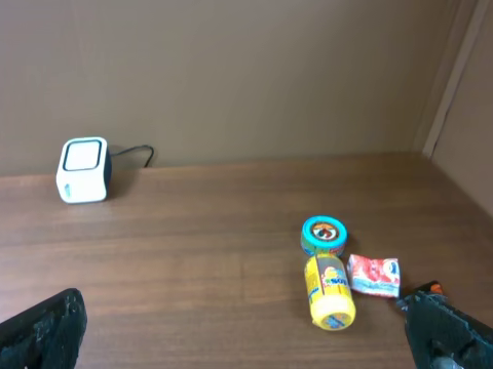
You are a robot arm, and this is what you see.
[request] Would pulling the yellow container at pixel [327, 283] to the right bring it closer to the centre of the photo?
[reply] no
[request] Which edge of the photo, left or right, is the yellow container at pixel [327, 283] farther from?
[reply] left
